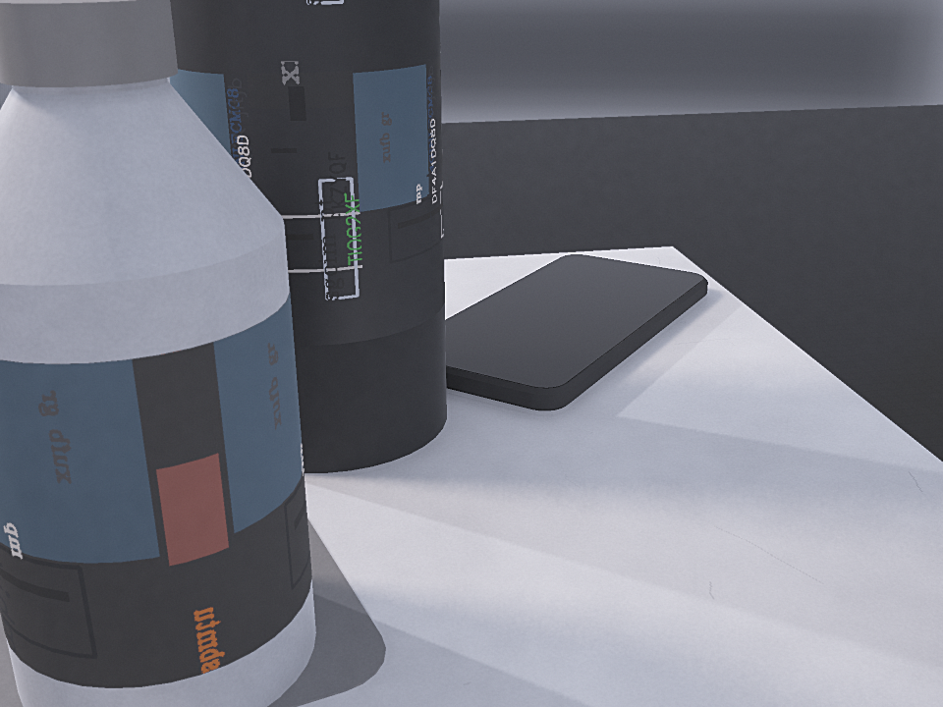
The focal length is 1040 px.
in the picture how much farther away point (1, 98) is than the bottle near (140, 383)
Use metres. Reply in plain English. Measured from the camera, point (1, 98) sits behind the bottle near (140, 383) by 3.798 m.
in the picture how much farther away the phone near (563, 328) is than point (509, 430)
Use metres. Reply in plain English. Measured from the camera, the phone near (563, 328) sits behind point (509, 430) by 0.061 m.
in the picture how much farther away point (704, 138) is than point (331, 639)
Use metres. Reply in plain English. Measured from the camera, point (704, 138) sits behind point (331, 639) by 4.092 m.
Which object has the greater depth, point (26, 622) or point (257, 13)? Reply in plain English. Of point (26, 622) and point (257, 13), the more remote from the camera is point (257, 13).
Based on this photo, what's the distance between the phone near (563, 328) and point (1, 98)? Use metres. Reply in plain English. Straight-line distance, the phone near (563, 328) to point (1, 98): 4.140 m.
